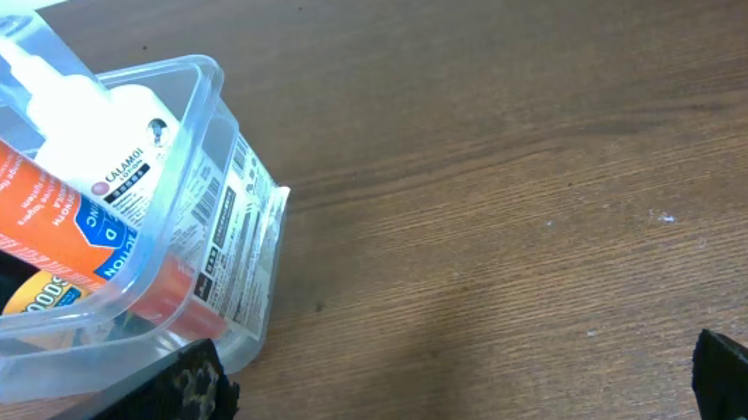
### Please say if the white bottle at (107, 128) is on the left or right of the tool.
Hmm, left.

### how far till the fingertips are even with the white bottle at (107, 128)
The white bottle at (107, 128) is 12 centimetres ahead.

